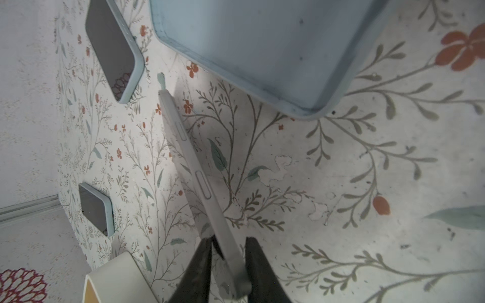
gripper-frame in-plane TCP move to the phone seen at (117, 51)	Left by 14 centimetres and up by 10 centimetres.
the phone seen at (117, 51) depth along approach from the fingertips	18 centimetres.
